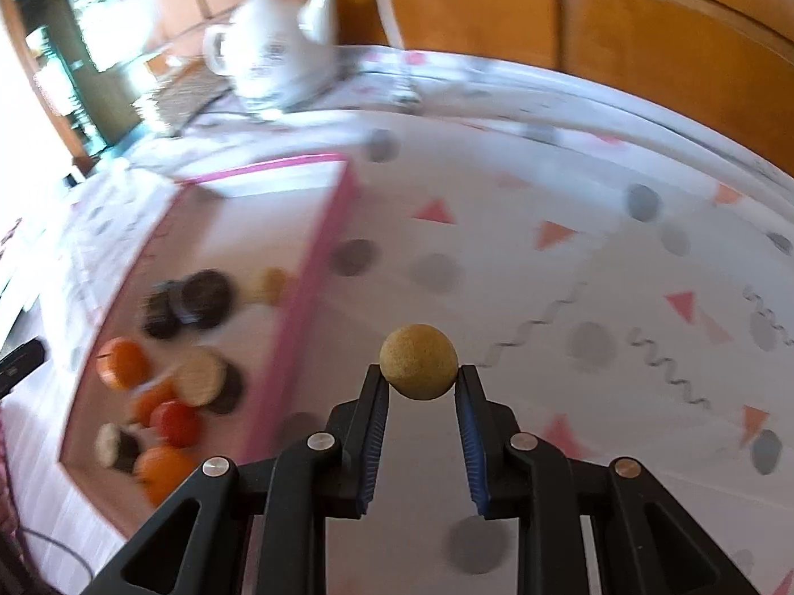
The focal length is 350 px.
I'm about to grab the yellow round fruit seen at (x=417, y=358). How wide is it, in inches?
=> My estimate is 1.0in.
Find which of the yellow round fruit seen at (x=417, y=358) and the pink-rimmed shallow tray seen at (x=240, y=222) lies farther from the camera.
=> The pink-rimmed shallow tray is farther.
